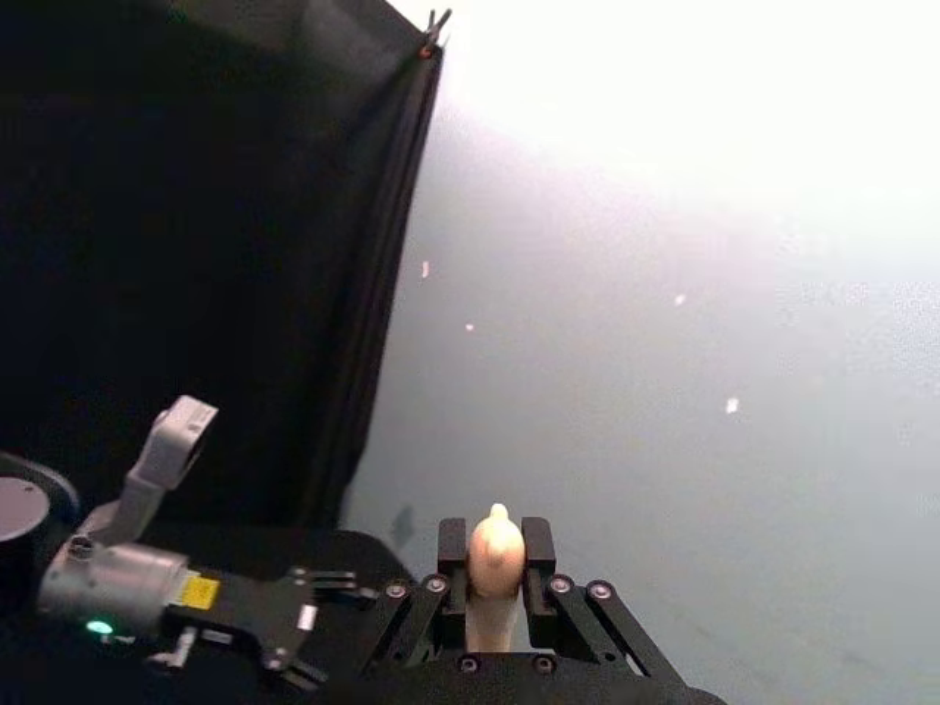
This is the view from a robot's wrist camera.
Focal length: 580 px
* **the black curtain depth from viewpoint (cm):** 90.9
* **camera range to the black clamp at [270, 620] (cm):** 40.0
